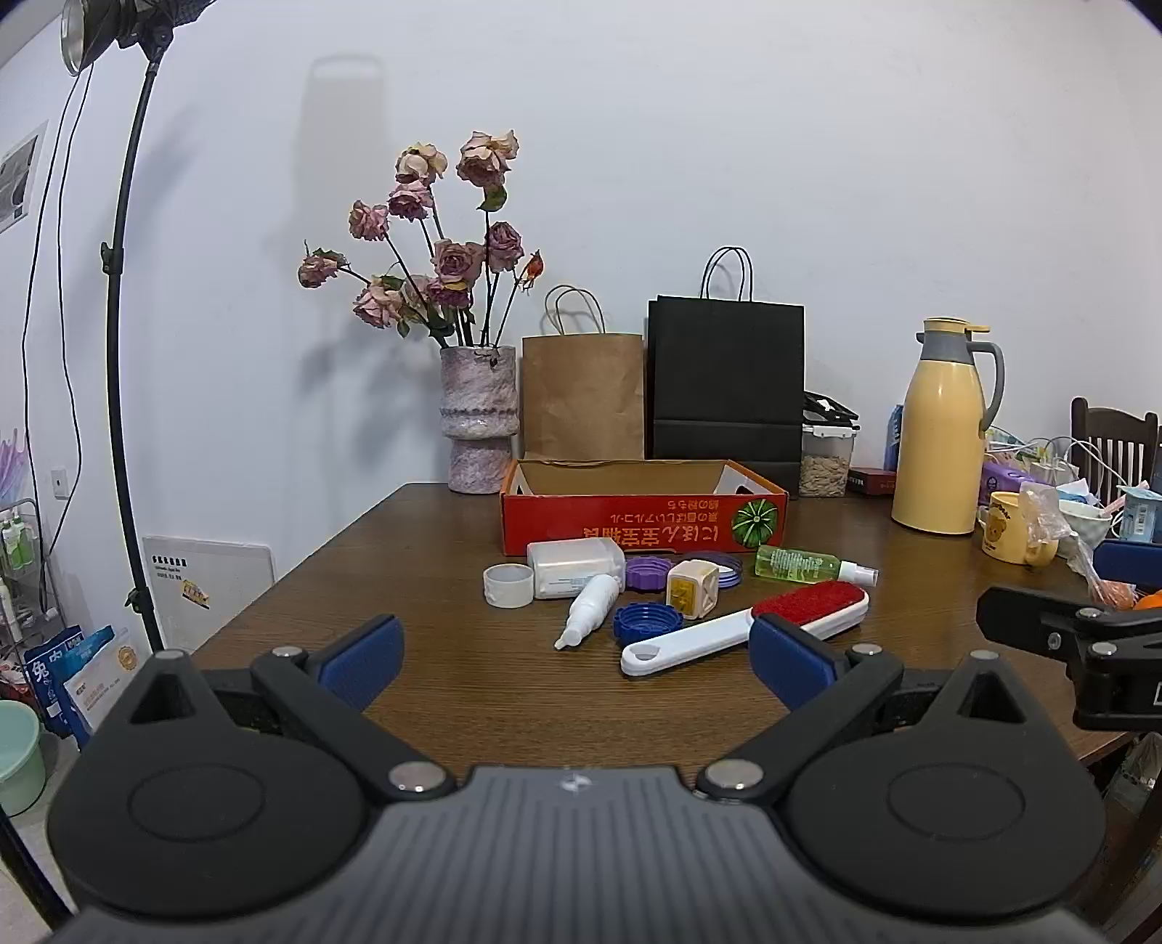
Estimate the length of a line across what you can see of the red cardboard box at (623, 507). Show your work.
True size ≈ 32.1 cm
Edges: (502, 507), (786, 507)
Size in the image = 786 - 502 = 284 px
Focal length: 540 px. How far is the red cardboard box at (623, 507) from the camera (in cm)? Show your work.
Distance = focal length · true size / size in the image = 540 · 32.1 / 284 = 61.0 cm
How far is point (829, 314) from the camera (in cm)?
90.7
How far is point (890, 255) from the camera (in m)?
0.875
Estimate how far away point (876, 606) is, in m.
0.450
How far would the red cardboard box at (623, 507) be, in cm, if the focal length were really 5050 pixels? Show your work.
Distance = focal length · true size / size in the image = 5050 · 32.1 / 284 = 570.8 cm
